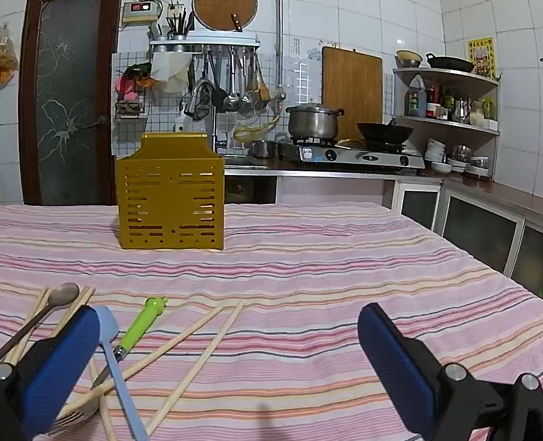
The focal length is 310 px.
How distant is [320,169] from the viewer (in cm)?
130.4

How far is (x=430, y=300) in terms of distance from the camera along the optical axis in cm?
31.8

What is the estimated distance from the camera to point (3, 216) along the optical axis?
0.46m

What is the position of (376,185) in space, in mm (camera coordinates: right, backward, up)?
(505, -1438, 164)

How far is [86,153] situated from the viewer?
154.8cm

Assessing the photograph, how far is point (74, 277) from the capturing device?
1.032 ft

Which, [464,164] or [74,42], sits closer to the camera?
[74,42]

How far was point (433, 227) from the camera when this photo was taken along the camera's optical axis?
5.045 feet

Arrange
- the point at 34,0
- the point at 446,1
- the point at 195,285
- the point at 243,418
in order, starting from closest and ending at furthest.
the point at 243,418 < the point at 195,285 < the point at 34,0 < the point at 446,1

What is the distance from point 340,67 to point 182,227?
1689mm

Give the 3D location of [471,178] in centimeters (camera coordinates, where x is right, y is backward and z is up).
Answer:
(123.0, -162.0, 24.1)

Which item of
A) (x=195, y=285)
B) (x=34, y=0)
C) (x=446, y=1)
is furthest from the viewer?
(x=446, y=1)

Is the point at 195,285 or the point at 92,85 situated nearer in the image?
the point at 195,285

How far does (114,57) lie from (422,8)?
2.17m

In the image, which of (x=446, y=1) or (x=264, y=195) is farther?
(x=446, y=1)

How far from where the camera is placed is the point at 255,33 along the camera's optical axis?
1565mm

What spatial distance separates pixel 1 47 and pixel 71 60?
1.585 feet

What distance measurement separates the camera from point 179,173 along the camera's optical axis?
1.334 ft

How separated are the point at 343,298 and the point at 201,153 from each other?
0.31 metres

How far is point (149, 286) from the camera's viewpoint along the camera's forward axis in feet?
1.05

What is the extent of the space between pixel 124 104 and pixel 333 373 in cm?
154.7

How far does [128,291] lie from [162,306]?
55mm

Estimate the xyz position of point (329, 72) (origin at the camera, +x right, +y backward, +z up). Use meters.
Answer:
(0.372, -1.714, 0.877)
